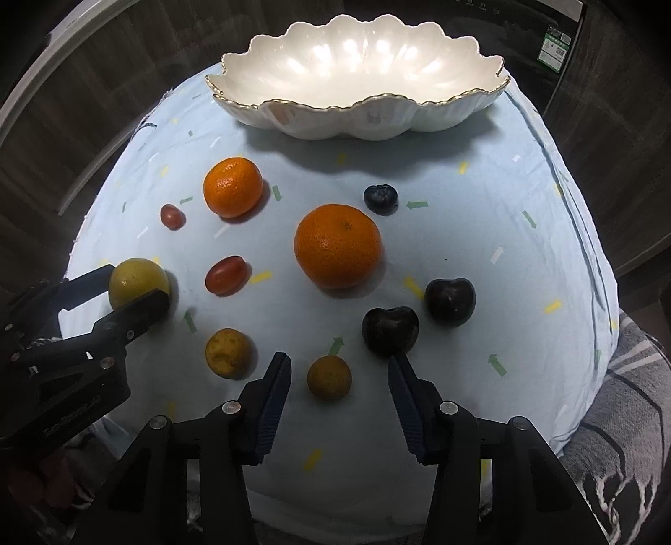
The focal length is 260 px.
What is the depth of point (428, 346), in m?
0.132
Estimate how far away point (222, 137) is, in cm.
21.1
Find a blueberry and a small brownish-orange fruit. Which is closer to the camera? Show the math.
Blueberry: pixel (381, 199), depth ≈ 15.6 cm
Small brownish-orange fruit: pixel (329, 376), depth ≈ 11.9 cm
Compare the depths: 11.9 < 15.6
Closer to the camera: small brownish-orange fruit
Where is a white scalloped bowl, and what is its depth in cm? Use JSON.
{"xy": [357, 80], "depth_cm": 21.9}
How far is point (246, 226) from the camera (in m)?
0.172
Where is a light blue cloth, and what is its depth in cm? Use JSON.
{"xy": [482, 260], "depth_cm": 14.5}
